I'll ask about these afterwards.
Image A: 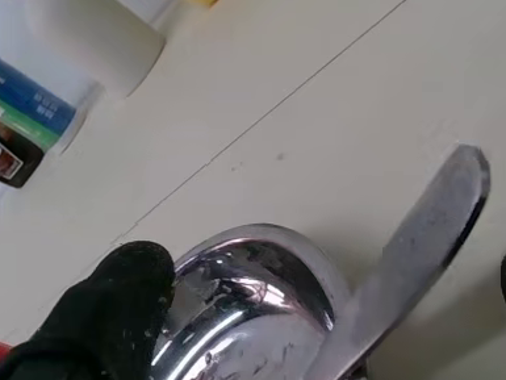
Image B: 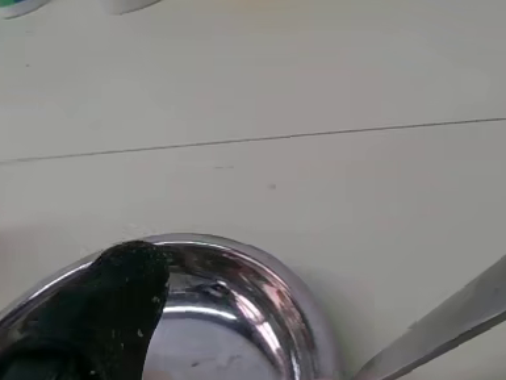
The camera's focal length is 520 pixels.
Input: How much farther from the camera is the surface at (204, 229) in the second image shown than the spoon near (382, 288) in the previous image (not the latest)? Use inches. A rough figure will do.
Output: 6 inches
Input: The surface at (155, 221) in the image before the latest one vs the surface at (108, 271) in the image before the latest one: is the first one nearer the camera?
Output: no
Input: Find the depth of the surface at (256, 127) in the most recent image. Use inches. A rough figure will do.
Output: 12 inches
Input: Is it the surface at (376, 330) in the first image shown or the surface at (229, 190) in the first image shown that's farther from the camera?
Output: the surface at (229, 190) in the first image shown
